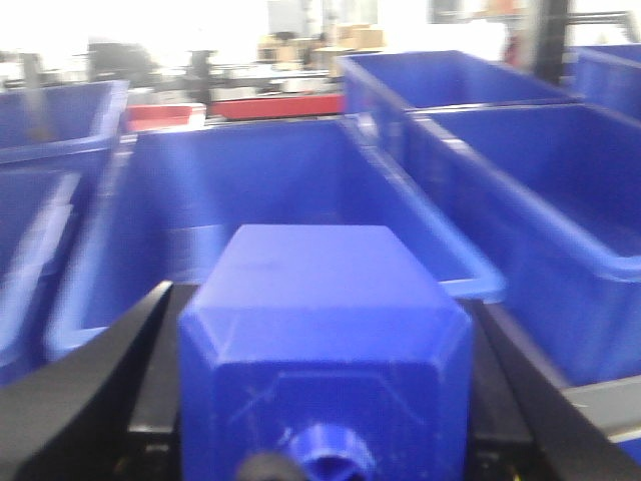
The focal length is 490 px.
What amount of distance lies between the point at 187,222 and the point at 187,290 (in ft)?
2.370

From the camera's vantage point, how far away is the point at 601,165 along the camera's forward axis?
0.843m

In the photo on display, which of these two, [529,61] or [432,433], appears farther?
[529,61]

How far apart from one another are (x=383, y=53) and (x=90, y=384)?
124.6 centimetres

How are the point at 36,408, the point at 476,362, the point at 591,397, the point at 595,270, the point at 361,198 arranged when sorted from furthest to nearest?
the point at 361,198, the point at 591,397, the point at 595,270, the point at 476,362, the point at 36,408

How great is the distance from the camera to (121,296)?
0.579 m

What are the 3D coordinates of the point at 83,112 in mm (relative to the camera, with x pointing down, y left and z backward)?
(-200, 427, -944)

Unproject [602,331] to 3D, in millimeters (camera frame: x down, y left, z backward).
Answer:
(106, -276, -469)

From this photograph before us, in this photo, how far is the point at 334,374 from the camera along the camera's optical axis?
0.224 ft

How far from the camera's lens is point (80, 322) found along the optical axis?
425mm

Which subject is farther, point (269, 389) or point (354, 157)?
point (354, 157)

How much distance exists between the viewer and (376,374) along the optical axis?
0.068 metres

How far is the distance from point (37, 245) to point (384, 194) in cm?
38.2

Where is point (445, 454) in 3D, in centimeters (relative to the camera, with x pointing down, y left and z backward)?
(3.4, -2.0, -7.2)

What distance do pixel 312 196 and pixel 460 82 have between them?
64.1cm

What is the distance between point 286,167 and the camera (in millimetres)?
803

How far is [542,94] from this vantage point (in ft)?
3.196

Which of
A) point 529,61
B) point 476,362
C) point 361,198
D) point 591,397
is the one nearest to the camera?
point 476,362

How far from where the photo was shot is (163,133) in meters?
0.747

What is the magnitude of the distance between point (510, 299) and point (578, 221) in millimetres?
342

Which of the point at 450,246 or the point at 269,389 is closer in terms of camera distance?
the point at 269,389

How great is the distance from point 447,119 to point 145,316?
30.82 inches

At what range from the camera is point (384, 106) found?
3.016 ft
